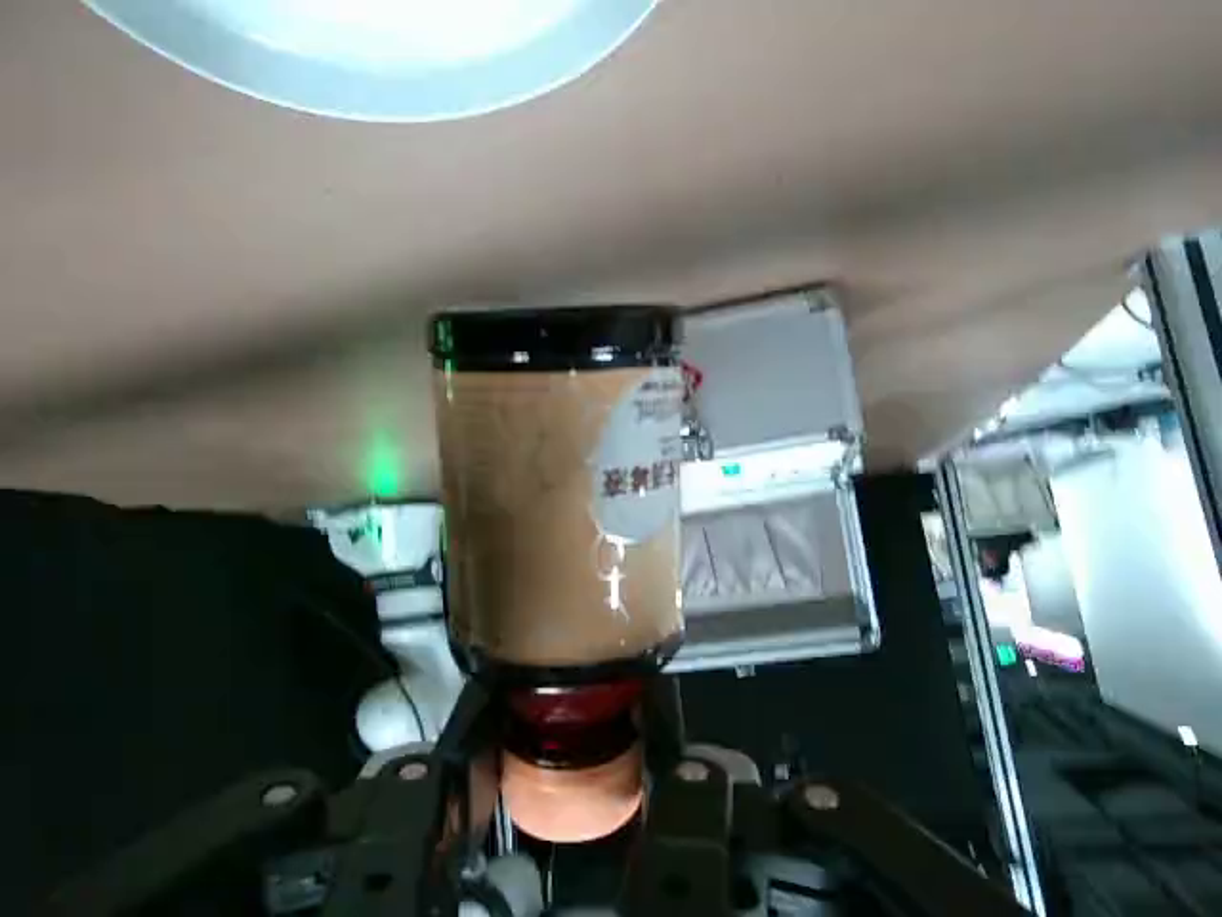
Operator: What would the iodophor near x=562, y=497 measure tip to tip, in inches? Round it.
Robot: Roughly 2in.
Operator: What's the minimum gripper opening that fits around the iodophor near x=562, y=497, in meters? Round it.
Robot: About 0.04m.
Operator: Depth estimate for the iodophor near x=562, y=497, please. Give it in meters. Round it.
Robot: The camera is 0.11m from the iodophor near x=562, y=497.
